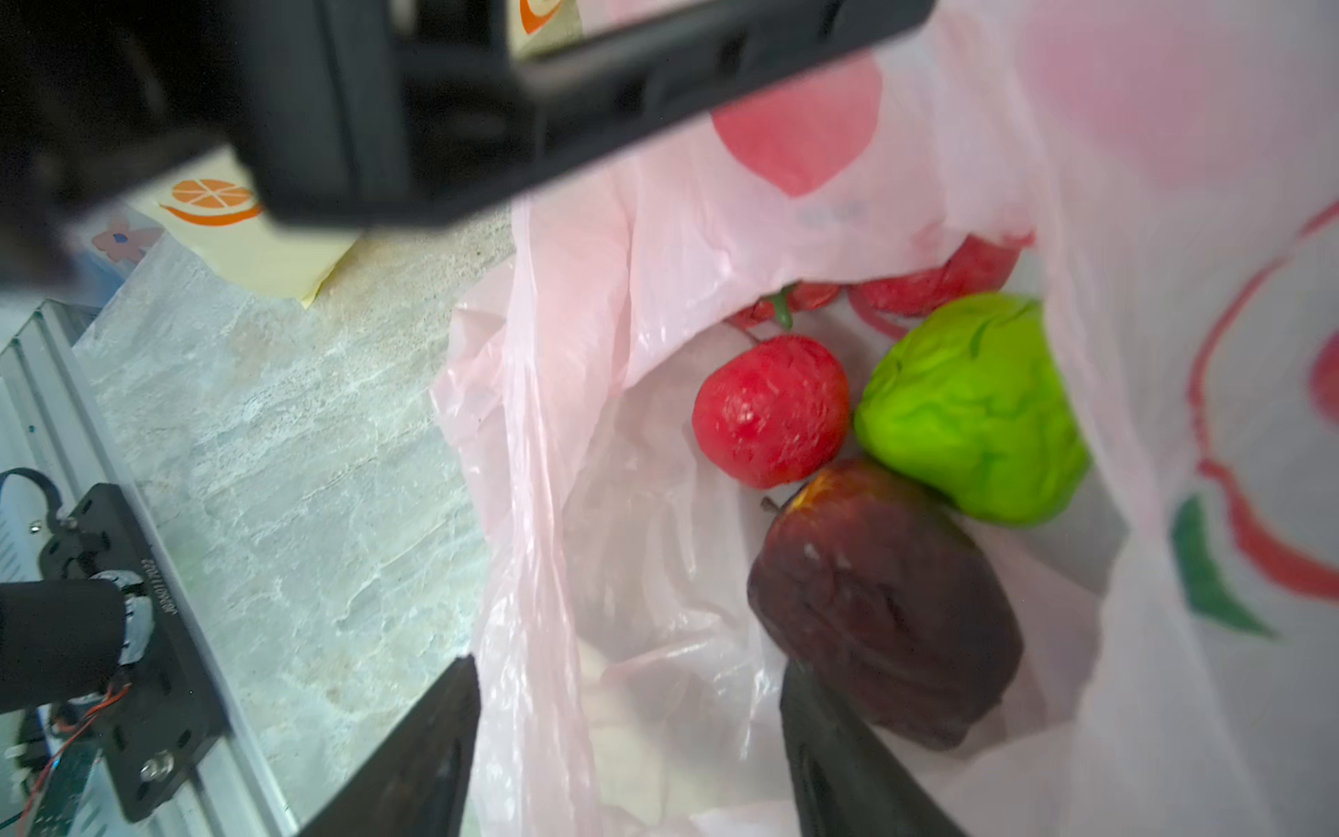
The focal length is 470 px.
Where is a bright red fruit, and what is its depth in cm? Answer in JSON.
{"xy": [774, 402], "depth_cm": 17.4}
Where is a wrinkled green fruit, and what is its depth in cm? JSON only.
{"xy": [964, 420], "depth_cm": 14.7}
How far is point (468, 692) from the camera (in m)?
0.089
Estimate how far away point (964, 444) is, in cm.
14.8
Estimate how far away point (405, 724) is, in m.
0.076
